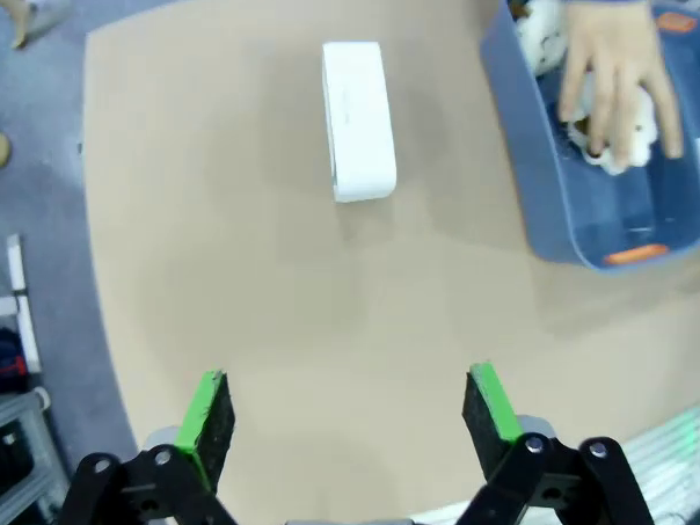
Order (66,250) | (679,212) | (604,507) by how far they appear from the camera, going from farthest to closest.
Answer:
(66,250)
(679,212)
(604,507)

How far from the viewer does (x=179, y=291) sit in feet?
1.230

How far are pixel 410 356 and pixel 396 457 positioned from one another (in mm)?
106

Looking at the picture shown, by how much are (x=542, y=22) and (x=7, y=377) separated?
1.707 metres

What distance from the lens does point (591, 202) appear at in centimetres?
39.8

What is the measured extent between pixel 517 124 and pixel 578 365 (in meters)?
0.263

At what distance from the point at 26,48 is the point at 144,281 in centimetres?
164.9

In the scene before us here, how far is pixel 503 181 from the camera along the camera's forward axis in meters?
0.398

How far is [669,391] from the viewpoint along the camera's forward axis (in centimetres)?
41.4

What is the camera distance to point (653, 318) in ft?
1.351

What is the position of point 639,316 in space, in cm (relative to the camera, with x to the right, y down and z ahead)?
(34.1, 6.3, 41.0)

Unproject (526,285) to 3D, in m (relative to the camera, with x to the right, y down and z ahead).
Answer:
(0.179, 0.023, 0.399)

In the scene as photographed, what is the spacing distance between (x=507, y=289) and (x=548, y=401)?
136 mm

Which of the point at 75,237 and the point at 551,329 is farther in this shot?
the point at 75,237

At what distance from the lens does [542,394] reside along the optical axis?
40.0cm

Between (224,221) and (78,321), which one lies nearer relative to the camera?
(224,221)

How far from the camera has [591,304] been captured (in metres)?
0.405

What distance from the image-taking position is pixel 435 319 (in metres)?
0.392

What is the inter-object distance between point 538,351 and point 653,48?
31.8 cm

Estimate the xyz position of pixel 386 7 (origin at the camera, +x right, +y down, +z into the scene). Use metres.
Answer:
(0.039, -0.273, 0.392)

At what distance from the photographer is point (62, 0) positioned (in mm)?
1188

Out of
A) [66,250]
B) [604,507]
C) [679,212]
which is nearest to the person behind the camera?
[604,507]

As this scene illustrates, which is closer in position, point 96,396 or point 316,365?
point 316,365
